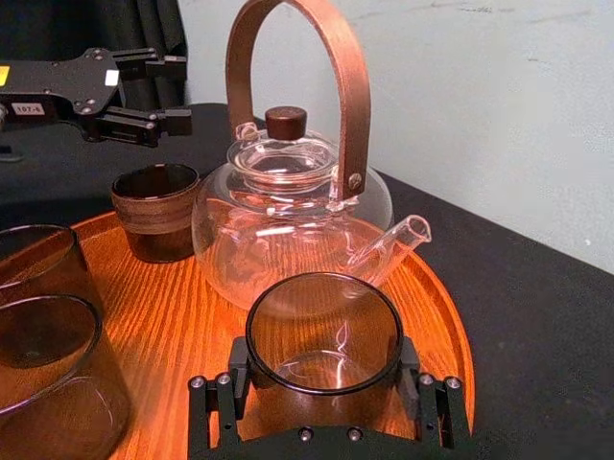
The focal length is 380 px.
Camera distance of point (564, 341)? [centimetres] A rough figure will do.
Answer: Roughly 23 cm from the viewpoint.
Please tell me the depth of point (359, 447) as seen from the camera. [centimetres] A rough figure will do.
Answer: Estimated at 12 cm.
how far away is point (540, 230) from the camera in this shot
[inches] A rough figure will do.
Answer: Estimated at 13 in.
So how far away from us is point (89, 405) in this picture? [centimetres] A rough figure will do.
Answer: About 16 cm from the camera.
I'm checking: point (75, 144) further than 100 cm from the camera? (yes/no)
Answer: no
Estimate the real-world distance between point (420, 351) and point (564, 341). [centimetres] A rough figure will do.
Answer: It's about 9 cm.
